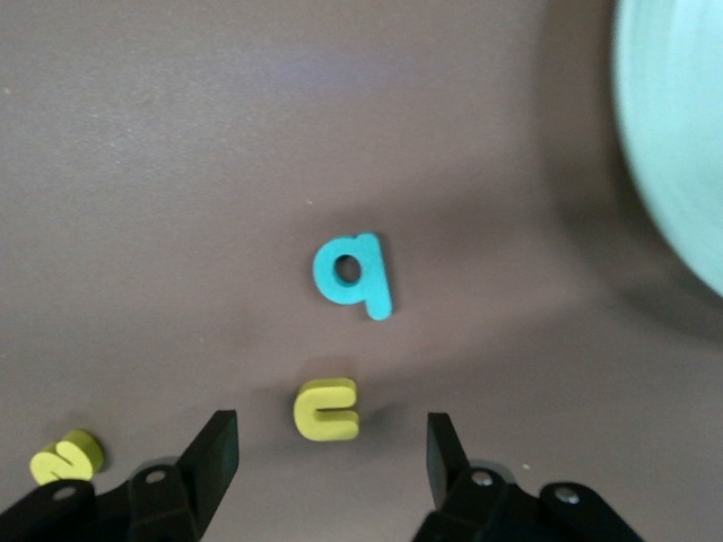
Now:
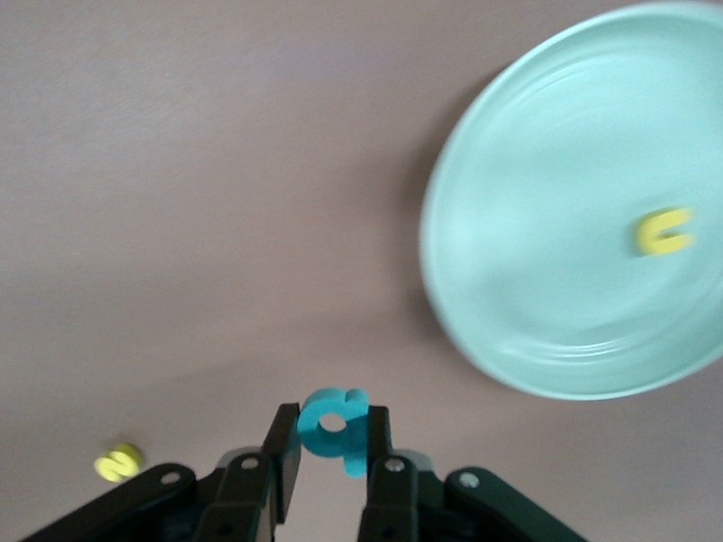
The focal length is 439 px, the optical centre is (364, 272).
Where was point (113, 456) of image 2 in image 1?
[58, 450]
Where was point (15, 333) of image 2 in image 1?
out of view
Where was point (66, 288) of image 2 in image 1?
out of view
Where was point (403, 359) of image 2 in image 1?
[536, 288]
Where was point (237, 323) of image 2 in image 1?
[269, 219]
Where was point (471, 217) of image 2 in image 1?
[674, 20]
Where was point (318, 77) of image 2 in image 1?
out of view
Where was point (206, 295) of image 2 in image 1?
[220, 169]
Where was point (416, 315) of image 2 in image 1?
[562, 209]
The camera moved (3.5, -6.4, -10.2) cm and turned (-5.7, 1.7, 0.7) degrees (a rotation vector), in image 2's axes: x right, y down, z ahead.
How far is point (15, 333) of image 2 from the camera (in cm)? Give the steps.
In image 1: out of view, so can't triangulate
Depth by eye ≈ 25.6 cm
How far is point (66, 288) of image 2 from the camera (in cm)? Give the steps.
In image 1: out of view, so can't triangulate
Depth by eye ≈ 24.8 cm
